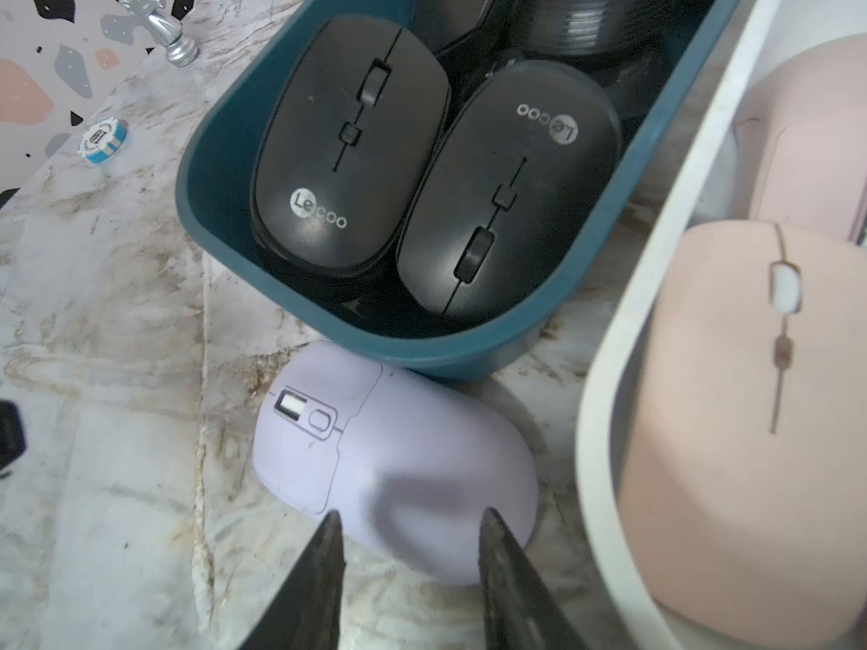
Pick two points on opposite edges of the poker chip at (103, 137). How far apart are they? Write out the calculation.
Real span ≈ 4.0 cm
Edge pixels: (87, 160), (117, 119)
Span in the image = √((117 − 87)² + (160 − 119)²) = 51 px
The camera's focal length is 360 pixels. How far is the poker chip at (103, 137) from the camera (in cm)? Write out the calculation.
Depth = focal length × real span ÷ span in the image = 360 × 4.0 ÷ 51 = 28.2 cm
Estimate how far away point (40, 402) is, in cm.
21.2
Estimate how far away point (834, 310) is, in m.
0.095
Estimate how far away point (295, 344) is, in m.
0.181
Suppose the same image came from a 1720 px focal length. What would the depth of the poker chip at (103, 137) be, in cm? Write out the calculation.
Depth = focal length × real span ÷ span in the image = 1720 × 4.0 ÷ 51 = 134.9 cm
